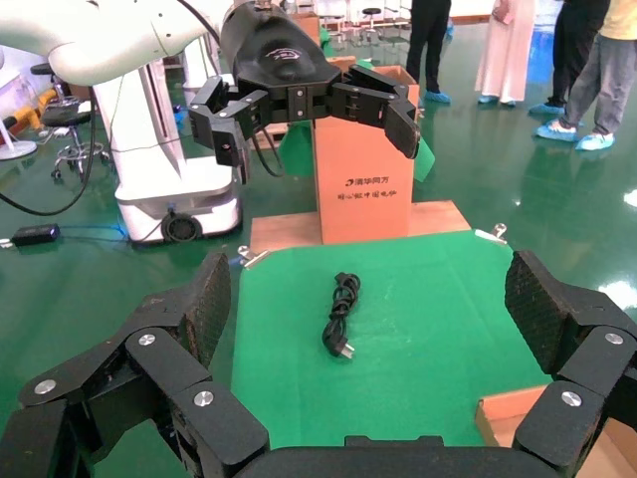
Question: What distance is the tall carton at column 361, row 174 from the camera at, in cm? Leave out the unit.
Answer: 180.9

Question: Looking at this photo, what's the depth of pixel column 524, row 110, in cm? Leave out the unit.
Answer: 389.5

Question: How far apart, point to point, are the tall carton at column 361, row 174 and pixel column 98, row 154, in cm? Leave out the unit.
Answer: 264.7

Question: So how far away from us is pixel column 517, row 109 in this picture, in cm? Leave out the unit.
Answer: 394.2

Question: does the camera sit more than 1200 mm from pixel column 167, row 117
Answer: yes

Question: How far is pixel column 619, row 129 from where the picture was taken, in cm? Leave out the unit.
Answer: 334.0

